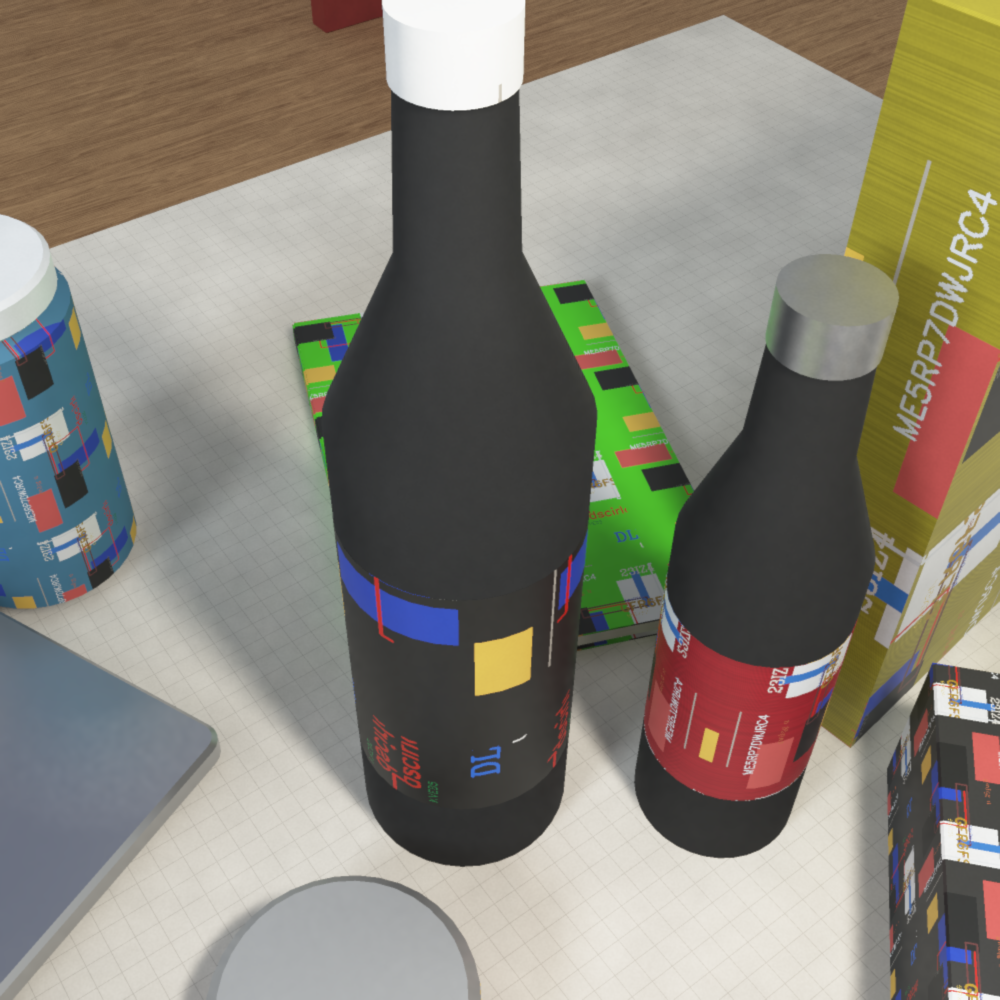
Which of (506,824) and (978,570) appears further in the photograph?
(978,570)

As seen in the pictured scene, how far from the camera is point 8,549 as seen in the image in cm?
49.9

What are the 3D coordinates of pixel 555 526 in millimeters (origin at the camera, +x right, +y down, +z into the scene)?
(15, 7, 339)

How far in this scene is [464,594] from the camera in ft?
1.125

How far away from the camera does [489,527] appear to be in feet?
1.067

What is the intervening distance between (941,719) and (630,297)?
0.340 meters

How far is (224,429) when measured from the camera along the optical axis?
0.613m

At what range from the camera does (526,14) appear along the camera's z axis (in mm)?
2772

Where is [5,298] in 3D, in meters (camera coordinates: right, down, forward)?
(-0.171, -0.070, 0.434)

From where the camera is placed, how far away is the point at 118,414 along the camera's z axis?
0.620m

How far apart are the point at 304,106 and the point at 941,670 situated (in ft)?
7.459

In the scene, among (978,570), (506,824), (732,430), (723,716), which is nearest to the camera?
(723,716)

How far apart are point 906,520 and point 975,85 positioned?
0.144m

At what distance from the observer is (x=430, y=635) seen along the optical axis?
357 mm

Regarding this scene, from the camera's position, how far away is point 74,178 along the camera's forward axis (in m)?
2.281

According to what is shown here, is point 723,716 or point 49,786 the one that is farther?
point 49,786

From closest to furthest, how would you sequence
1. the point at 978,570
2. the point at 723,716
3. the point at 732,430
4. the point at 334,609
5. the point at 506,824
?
the point at 723,716, the point at 506,824, the point at 978,570, the point at 334,609, the point at 732,430

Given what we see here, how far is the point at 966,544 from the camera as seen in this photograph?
0.441 metres

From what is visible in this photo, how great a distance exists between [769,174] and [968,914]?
52.8 cm

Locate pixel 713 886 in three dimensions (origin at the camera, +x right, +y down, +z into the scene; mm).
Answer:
(76, 138, 448)

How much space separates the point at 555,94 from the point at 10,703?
1.829ft

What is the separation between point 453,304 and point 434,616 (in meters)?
0.095
